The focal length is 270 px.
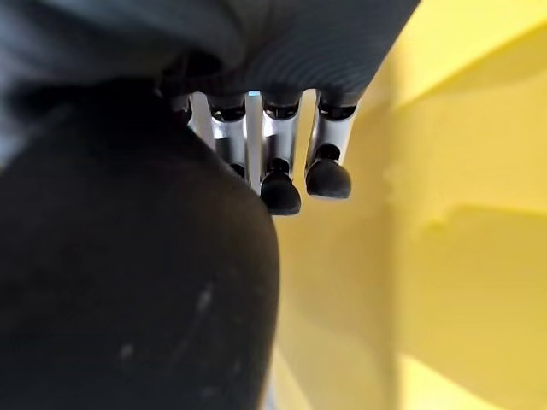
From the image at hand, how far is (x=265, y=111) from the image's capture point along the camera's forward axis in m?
0.111

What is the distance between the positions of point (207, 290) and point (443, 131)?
0.730 ft

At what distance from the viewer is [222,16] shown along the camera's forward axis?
47 millimetres

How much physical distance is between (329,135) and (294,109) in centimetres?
2.1

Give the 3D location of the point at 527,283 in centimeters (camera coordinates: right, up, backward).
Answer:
(17.0, -4.1, -17.0)

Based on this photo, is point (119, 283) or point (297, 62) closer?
point (119, 283)

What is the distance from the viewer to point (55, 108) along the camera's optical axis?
4.8 cm

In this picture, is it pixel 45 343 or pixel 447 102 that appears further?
pixel 447 102

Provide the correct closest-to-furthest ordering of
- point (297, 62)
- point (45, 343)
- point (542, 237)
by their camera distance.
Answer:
point (45, 343), point (297, 62), point (542, 237)

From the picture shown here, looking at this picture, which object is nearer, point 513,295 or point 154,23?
point 154,23

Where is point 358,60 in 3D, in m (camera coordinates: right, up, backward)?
(0.026, 0.041, -0.071)

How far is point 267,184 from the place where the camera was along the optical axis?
0.404ft

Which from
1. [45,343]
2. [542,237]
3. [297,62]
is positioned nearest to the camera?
[45,343]

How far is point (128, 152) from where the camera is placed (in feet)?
0.164

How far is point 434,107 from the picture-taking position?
20.2 cm

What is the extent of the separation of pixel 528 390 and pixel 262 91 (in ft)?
0.795

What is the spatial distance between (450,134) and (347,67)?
0.170 metres

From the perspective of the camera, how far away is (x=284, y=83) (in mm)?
76

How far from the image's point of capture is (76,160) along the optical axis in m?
0.045

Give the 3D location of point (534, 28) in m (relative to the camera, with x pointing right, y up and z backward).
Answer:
(0.167, 0.116, -0.158)

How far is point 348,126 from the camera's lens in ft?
0.380

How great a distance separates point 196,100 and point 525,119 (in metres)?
0.201

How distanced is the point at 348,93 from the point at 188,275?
3.02 inches
